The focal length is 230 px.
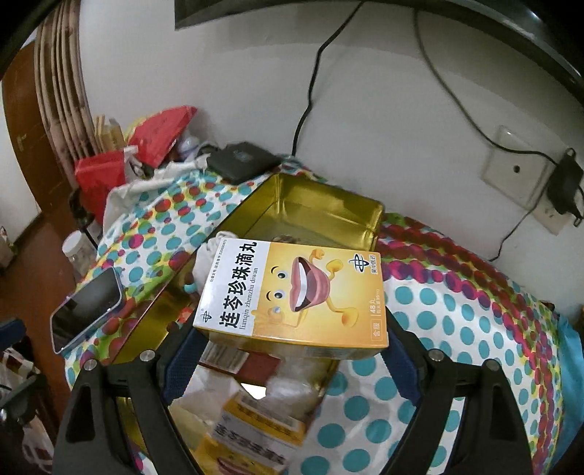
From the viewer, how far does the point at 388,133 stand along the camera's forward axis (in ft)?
0.87

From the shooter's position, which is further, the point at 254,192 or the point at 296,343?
the point at 254,192

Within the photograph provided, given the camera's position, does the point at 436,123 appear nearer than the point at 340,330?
No

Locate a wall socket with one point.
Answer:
[511,175]

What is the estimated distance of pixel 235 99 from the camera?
37.3 cm

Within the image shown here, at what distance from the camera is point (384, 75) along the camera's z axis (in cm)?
21.1

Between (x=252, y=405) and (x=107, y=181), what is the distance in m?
0.44

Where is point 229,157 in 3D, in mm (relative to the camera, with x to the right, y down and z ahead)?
(-116, -168, 381)

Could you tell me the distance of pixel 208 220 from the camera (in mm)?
300

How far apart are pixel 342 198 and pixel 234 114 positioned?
31.2cm

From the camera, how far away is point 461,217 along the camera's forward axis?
0.871 feet

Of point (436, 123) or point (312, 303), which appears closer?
point (312, 303)

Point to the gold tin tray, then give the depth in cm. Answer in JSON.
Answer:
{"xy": [329, 204], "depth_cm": 29.4}

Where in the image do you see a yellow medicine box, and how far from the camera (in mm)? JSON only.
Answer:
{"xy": [296, 296], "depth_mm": 95}

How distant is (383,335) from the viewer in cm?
8.4

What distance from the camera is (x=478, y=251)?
0.27m

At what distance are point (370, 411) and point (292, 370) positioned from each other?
0.294 ft

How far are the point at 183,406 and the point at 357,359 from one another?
12.5cm

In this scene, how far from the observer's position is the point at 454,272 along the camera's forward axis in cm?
25.1

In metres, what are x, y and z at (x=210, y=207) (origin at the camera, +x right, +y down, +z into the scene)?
(-0.124, -0.062, 0.322)
